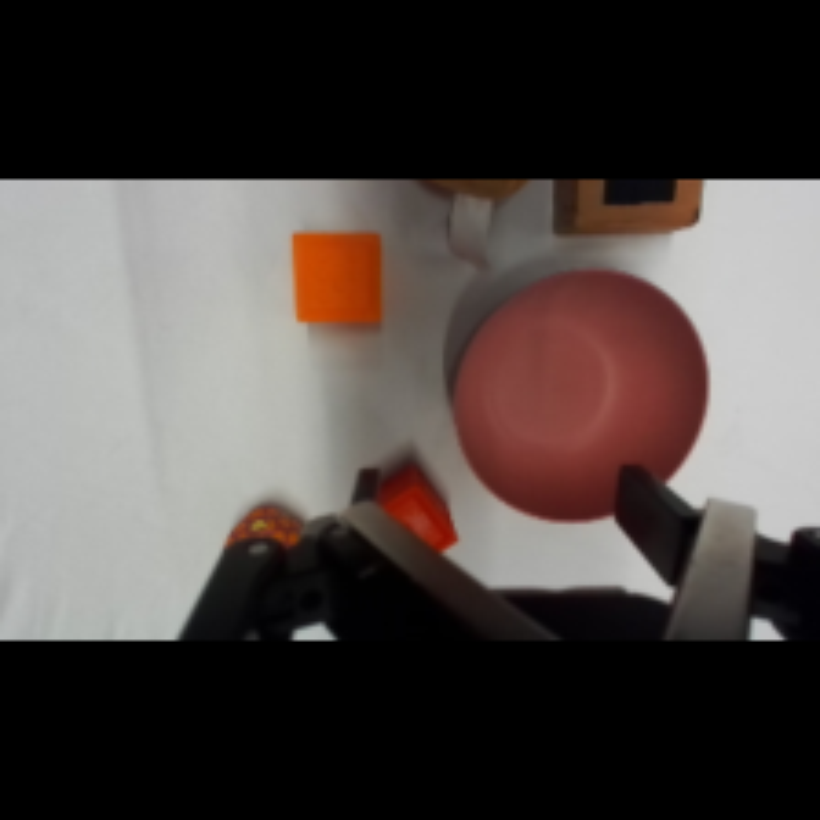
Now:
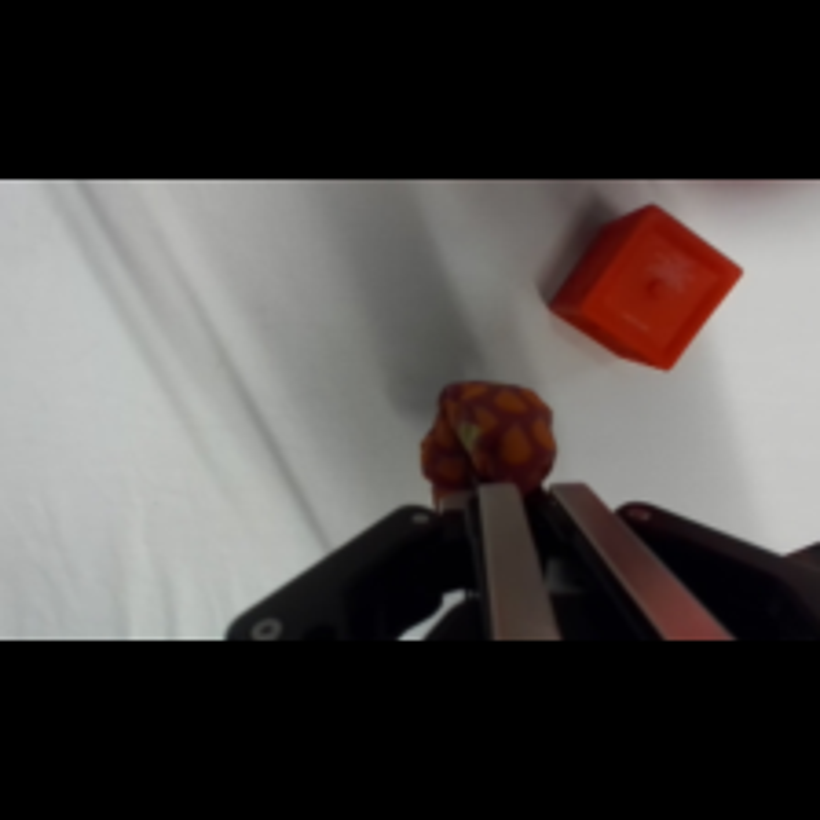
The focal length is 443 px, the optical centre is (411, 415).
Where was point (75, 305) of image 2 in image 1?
[21, 369]
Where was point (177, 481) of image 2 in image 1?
[48, 515]
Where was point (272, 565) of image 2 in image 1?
[98, 599]
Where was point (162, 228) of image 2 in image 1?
[112, 347]
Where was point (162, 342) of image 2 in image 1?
[79, 418]
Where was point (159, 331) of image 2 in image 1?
[79, 410]
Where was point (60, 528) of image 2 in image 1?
out of view
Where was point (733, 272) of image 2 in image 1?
[453, 535]
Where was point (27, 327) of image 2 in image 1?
out of view
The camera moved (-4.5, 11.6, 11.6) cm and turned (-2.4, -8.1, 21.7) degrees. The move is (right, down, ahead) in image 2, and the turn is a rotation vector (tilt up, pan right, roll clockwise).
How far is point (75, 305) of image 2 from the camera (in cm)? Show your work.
Match in image 1: (21, 369)
Lens distortion: small
Corrected for the turn = (21, 369) rotated by (2.4, 8.1, -21.7) degrees = (126, 478)
Parallax in y = 478 − 305 = 173 px
Pixels from centre = 478 − 415 = 63 px
Depth = (focal length × move down − pixels from centre × move ahead) / parallax = (443 × 11.6 − 63 × 11.6) / 173 = (5138.8 − 730.8) / 173 = 4408 / 173 = 25.5 cm
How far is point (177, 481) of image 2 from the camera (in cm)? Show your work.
Match in image 1: (48, 515)
Lens distortion: small
Corrected for the turn = (48, 515) rotated by (2.4, 8.1, -21.7) degrees = (196, 591)
Parallax in y = 591 − 481 = 110 px
Pixels from centre = 591 − 415 = 176 px
Depth = (focal length × move down − pixels from centre × move ahead) / parallax = (443 × 11.6 − 176 × 11.6) / 110 = (5138.8 − 2041.6) / 110 = 3097.2 / 110 = 28.2 cm
